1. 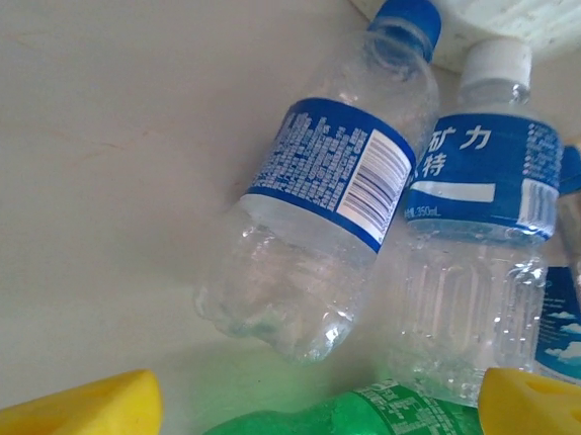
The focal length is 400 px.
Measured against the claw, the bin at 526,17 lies right.
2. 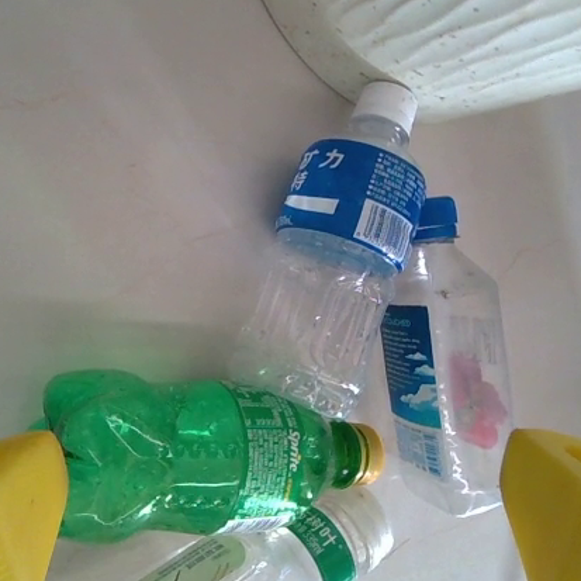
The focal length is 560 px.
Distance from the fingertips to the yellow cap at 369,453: 18.9 cm.
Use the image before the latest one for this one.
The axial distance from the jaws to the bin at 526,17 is 11.9 cm.
